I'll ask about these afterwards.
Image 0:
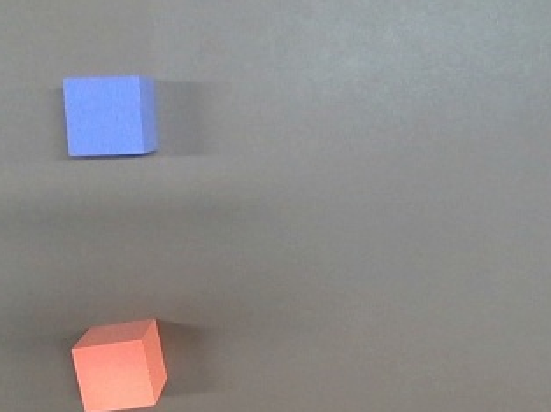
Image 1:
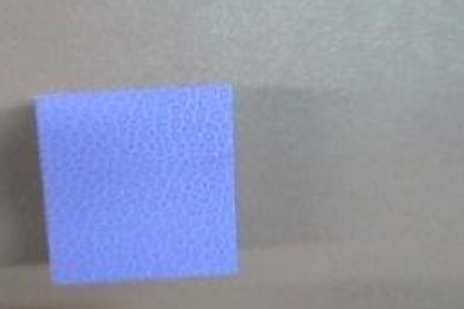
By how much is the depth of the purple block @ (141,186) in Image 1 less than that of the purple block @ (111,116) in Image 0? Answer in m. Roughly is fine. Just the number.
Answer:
0.32
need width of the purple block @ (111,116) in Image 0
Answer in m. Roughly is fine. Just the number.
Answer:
0.08
